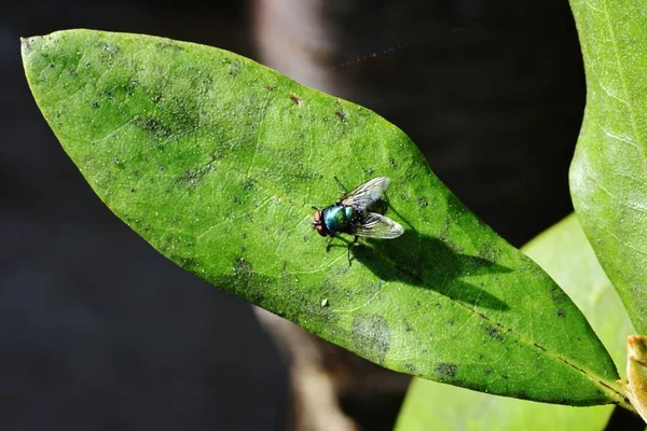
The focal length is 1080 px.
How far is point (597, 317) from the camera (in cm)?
15.5
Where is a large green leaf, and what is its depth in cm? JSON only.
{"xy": [260, 194], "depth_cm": 11.5}
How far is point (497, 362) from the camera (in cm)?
11.7
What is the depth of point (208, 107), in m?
0.114
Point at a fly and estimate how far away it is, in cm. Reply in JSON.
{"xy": [358, 214], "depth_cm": 12.5}
